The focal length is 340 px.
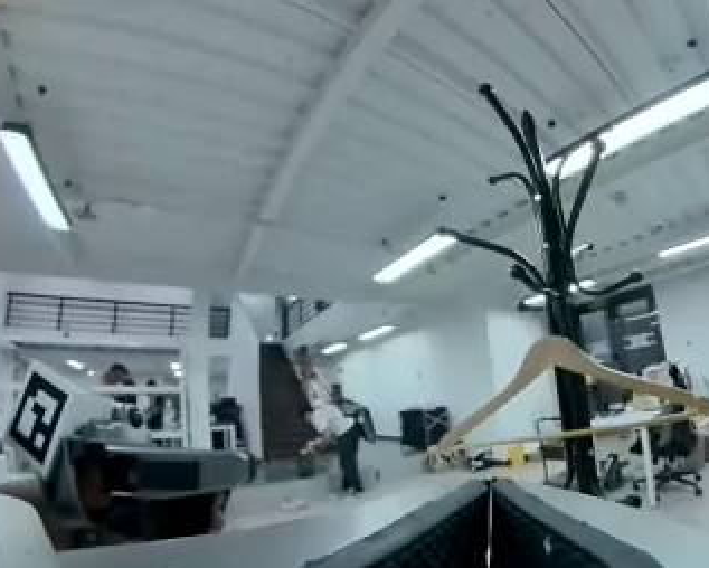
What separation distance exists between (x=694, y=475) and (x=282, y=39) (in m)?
4.49

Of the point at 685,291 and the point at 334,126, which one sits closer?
the point at 334,126

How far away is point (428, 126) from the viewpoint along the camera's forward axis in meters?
2.16

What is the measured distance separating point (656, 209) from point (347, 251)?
3621 mm

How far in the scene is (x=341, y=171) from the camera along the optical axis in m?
2.67

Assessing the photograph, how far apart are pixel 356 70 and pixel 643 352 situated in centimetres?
500.3

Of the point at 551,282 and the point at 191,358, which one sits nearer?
the point at 551,282

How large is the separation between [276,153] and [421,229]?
1.68m

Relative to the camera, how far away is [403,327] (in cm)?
538.5

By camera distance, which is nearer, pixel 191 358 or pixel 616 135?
pixel 616 135

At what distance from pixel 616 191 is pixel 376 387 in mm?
4683

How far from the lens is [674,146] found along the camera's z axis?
161.0 centimetres

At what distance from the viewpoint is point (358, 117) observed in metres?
2.13

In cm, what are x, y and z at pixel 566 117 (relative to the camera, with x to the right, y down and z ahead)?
(132.0, -118.1, 184.8)

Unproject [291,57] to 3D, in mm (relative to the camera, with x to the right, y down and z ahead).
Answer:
(-402, -1201, 1747)

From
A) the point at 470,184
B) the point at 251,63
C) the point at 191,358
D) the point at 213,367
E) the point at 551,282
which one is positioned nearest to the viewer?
the point at 551,282

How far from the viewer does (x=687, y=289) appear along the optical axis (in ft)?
10.69

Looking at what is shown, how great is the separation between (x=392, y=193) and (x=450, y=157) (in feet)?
2.14

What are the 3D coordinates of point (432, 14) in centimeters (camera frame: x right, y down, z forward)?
(27.0, -131.0, 140.9)

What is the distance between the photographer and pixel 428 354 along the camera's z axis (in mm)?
4937

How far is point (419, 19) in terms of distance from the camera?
144.5 centimetres

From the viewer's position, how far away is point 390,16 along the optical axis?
4.142ft

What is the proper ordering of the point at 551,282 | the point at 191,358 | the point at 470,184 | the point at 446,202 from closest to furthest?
the point at 551,282 < the point at 470,184 < the point at 446,202 < the point at 191,358
